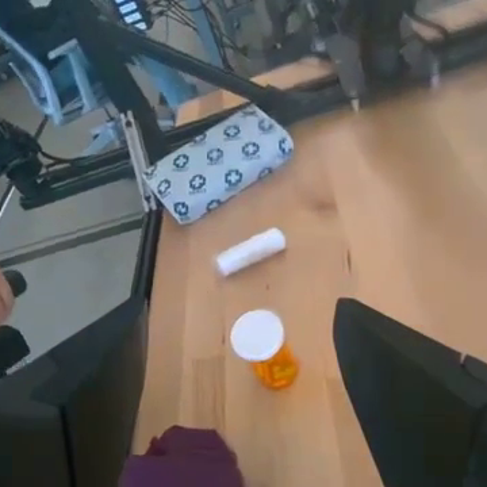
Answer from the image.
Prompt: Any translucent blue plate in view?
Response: No.

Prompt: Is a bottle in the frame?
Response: Yes.

